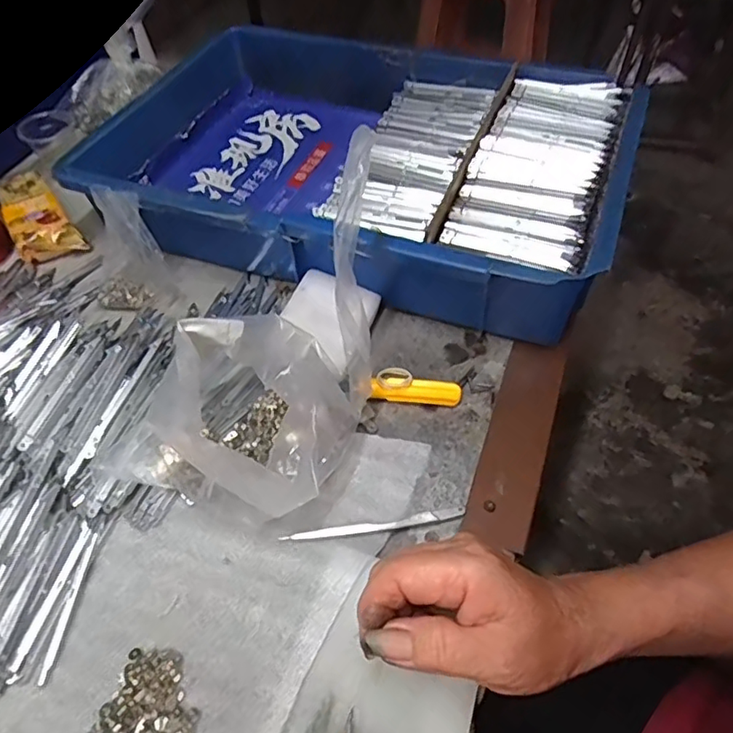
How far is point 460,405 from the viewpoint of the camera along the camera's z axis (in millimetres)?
397

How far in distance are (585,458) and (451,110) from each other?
737mm

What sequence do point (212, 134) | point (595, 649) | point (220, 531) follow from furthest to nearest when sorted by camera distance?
point (212, 134) > point (220, 531) > point (595, 649)

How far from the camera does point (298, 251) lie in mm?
432

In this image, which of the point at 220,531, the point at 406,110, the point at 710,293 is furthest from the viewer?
the point at 710,293

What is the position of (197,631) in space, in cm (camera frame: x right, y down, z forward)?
(-9.0, 14.1, 31.0)

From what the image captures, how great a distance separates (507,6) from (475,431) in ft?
4.348

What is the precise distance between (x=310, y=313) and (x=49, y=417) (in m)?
0.182

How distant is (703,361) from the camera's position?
1.159 metres

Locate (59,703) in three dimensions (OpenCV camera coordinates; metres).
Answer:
(-0.155, 0.170, 0.294)

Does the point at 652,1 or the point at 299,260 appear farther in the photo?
the point at 652,1

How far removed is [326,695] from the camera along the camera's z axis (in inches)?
11.23

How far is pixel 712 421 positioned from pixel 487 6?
1.052 metres

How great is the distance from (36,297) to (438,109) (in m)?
0.379

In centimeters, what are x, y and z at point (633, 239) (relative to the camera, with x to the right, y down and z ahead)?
(62.5, -29.7, 135.9)

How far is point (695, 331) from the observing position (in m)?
1.198

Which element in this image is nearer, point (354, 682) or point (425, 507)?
point (354, 682)

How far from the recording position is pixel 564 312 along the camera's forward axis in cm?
39.4

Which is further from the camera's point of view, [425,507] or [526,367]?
[526,367]

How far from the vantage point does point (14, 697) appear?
296 millimetres

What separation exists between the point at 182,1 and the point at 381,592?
2.350m

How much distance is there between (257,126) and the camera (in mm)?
610

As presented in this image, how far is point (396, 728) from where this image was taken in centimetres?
27.8
